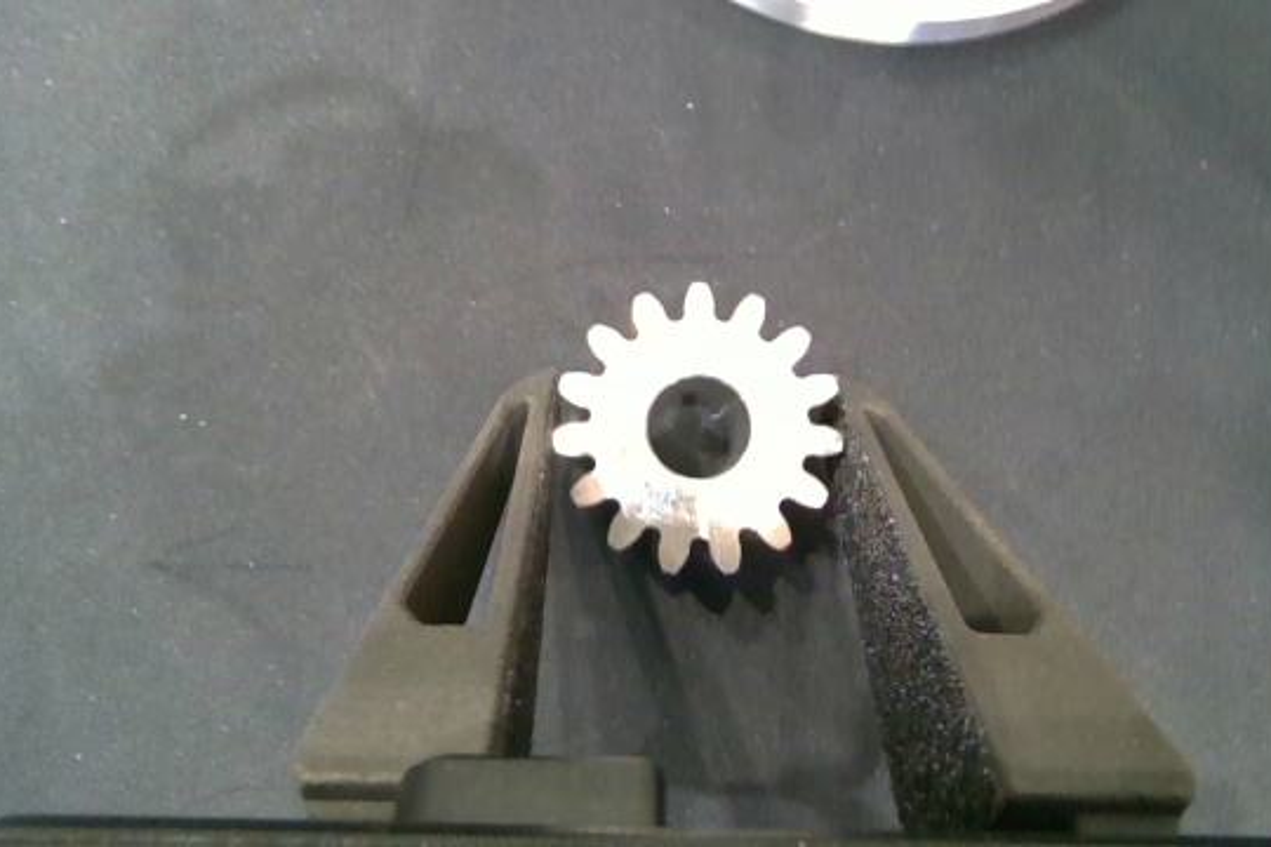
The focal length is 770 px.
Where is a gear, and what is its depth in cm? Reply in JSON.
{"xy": [697, 436], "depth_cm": 12.7}
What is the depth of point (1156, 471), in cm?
14.0
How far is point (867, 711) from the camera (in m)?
0.13
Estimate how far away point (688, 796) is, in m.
0.13
